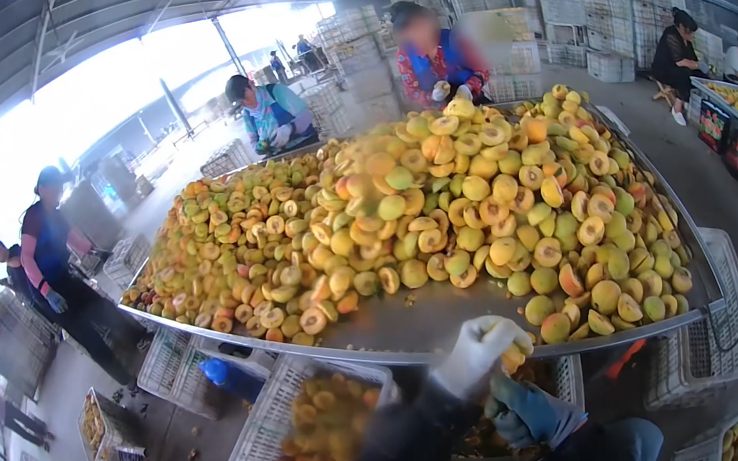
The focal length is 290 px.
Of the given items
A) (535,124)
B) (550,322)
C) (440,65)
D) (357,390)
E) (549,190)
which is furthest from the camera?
(440,65)

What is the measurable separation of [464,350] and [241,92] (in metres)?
1.634

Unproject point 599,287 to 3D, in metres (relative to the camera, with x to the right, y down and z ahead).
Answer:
(0.425, 0.103, 0.398)

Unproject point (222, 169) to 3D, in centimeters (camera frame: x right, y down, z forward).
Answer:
(-121.4, -51.3, 214.7)

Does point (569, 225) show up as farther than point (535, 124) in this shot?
No

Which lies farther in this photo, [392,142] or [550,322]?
[392,142]

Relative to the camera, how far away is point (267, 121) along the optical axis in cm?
160.5

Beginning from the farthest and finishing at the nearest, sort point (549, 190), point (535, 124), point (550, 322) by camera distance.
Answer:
point (535, 124) > point (549, 190) > point (550, 322)

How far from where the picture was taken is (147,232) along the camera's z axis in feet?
6.657

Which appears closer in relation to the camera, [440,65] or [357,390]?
[357,390]

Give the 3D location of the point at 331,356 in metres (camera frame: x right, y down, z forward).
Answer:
(-0.077, 0.260, 0.556)

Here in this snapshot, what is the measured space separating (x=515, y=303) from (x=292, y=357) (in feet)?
2.141

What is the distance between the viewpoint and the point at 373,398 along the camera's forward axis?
692 millimetres

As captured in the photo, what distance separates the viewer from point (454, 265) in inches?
23.36

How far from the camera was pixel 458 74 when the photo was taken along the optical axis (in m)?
1.258

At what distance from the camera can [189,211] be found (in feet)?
3.121

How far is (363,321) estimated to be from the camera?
0.641 m

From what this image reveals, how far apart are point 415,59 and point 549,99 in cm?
72.0

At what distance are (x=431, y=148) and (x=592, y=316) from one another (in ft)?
1.596

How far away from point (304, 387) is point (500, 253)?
2.328 ft

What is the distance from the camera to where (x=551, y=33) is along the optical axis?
2.590 m

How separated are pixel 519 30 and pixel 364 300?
244.8cm

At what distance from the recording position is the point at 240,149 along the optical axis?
87.37 inches
